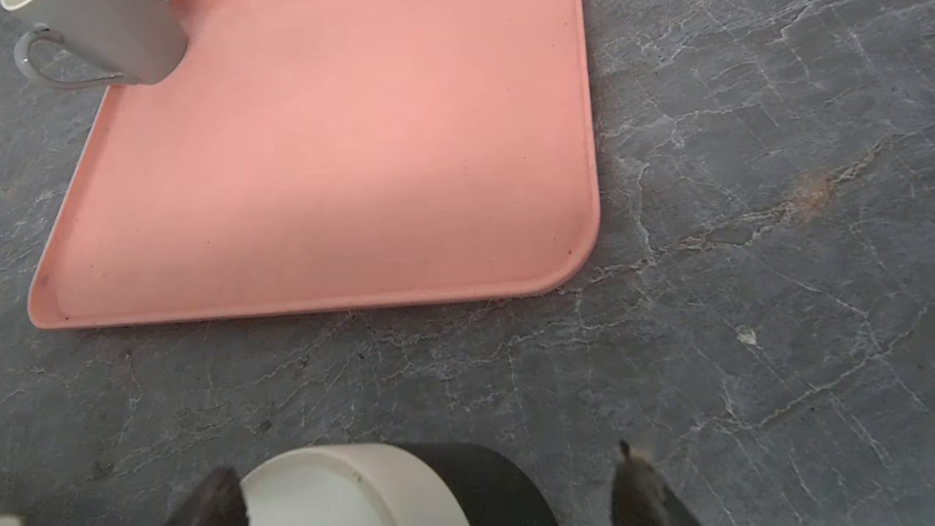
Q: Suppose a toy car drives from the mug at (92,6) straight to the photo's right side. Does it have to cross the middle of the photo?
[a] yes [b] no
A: a
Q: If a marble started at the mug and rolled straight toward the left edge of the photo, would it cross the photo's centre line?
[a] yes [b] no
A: b
